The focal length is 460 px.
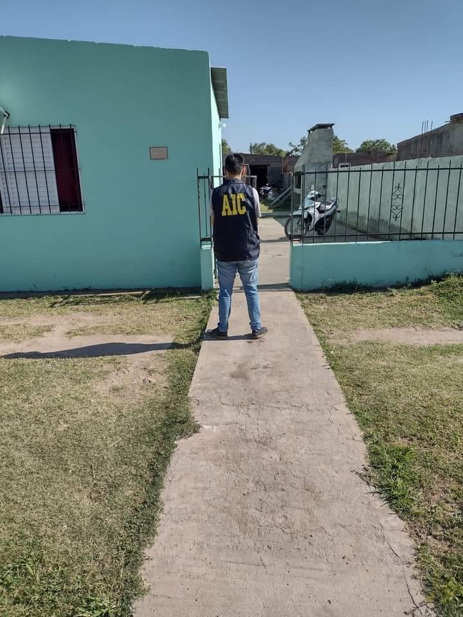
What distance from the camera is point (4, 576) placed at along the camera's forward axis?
201cm

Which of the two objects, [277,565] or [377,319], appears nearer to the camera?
[277,565]

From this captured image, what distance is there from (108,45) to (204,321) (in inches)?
160

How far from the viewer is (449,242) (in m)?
6.80

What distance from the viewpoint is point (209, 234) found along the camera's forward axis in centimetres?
691

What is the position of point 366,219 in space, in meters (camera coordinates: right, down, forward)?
(3.91, -2.58, 13.21)

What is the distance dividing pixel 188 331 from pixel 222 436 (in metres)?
2.26

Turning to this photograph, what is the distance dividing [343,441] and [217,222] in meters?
2.44

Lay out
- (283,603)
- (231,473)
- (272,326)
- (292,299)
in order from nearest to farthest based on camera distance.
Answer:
(283,603) → (231,473) → (272,326) → (292,299)

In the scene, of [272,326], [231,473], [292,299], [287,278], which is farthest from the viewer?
[287,278]

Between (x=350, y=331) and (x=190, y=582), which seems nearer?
(x=190, y=582)

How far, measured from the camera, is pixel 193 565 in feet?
6.78

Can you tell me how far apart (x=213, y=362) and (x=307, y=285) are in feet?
10.1

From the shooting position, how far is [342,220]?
1571 cm

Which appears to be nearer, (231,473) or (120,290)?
(231,473)

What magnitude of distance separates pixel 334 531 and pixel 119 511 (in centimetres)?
110

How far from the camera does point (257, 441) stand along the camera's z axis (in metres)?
2.99

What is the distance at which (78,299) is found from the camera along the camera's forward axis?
6734 mm

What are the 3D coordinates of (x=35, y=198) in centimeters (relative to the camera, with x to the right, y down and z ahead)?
(-297, -167, 690)

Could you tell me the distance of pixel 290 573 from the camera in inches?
78.9

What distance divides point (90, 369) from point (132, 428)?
1.22 m

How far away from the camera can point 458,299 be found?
19.7 ft

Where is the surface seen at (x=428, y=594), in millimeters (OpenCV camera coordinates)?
(814, 1184, 1881)
